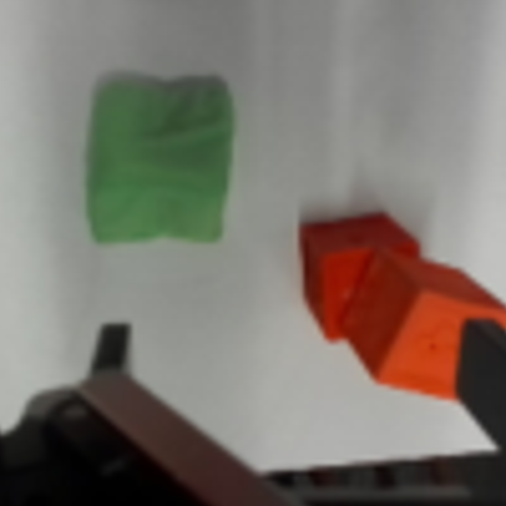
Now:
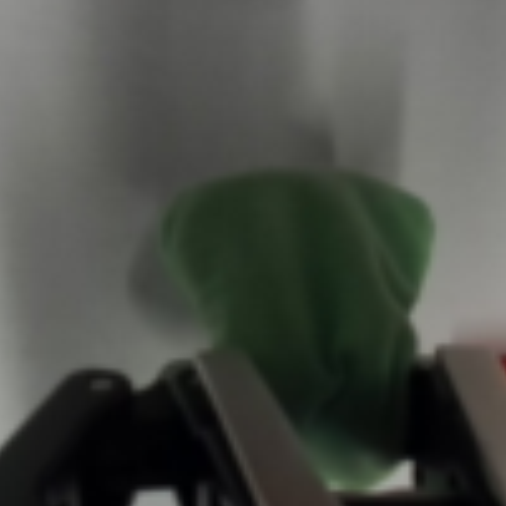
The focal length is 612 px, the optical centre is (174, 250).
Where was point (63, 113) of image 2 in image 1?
[46, 68]
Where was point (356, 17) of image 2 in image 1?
[223, 5]
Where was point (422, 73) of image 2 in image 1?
[266, 38]
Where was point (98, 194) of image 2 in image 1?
[70, 118]
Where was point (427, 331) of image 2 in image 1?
[282, 203]
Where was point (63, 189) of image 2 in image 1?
[48, 115]
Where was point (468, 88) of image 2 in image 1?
[296, 47]
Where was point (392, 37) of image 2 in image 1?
[246, 17]
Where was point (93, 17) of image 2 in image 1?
[62, 9]
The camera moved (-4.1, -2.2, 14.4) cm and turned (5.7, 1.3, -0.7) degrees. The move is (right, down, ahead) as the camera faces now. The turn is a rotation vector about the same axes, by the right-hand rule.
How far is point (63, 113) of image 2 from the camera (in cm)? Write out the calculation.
In image 1: (46, 68)
Lens distortion: small
Corrected for the turn = (46, 68) rotated by (-5.7, -1.3, 0.7) degrees = (37, 130)
Shift in x = 37 − 63 = -26 px
Pixels from centre = 37 − 174 = -137 px
Depth = (focal length × move right − pixels from centre × move ahead) ÷ shift = (612 × (-4.1) − (-137) × 14.4) ÷ (-26) = (-2509.2 − (-1972.8)) ÷ (-26) = -536.4 ÷ (-26) = 20.6 cm
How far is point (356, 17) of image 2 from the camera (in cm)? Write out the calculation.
In image 1: (223, 5)
Lens distortion: small
Corrected for the turn = (223, 5) rotated by (-5.7, -1.3, 0.7) degrees = (210, 74)
Shift in x = 210 − 356 = -146 px
Pixels from centre = 210 − 174 = 36 px
Depth = (focal length × move right − pixels from centre × move ahead) ÷ shift = (612 × (-4.1) − 36 × 14.4) ÷ (-146) = (-2509.2 − 518.4) ÷ (-146) = -3027.6 ÷ (-146) = 20.7 cm
